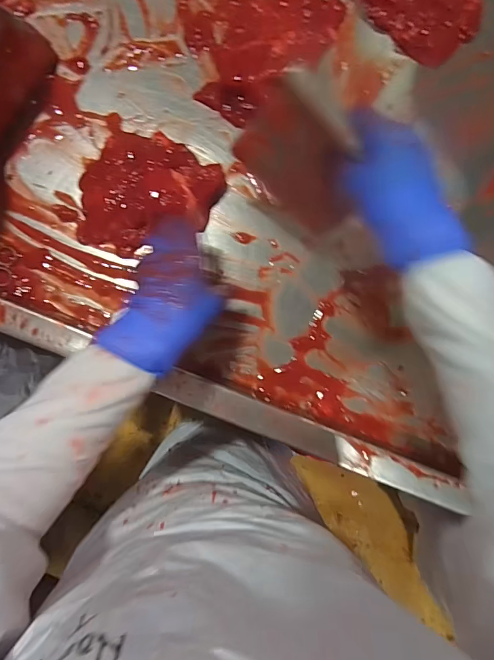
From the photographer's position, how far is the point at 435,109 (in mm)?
551

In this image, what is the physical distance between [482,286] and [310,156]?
0.709 feet

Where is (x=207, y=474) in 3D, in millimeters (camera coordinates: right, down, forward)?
(-51, 189, 536)

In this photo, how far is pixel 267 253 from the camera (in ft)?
1.759

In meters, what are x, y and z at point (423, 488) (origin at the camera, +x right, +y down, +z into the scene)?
(0.218, 0.195, 0.499)

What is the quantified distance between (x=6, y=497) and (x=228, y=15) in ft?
2.070

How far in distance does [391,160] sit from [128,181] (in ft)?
1.067

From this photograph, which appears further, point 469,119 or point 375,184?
point 469,119

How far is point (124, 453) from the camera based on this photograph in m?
1.266

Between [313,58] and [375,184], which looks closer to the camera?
[375,184]

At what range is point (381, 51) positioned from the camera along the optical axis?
55.4cm

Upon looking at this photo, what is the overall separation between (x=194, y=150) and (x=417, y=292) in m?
0.367

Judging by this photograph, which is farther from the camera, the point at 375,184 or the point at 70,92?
the point at 70,92

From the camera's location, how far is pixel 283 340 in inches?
20.90

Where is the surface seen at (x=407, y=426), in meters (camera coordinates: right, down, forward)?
(0.215, 0.129, 0.538)

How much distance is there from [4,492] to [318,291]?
39.9 cm

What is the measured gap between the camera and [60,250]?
0.521m

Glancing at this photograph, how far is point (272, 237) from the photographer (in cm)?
53.8

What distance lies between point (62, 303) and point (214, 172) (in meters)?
0.260

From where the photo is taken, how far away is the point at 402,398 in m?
0.537

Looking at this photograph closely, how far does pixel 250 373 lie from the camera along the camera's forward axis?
53.1 cm
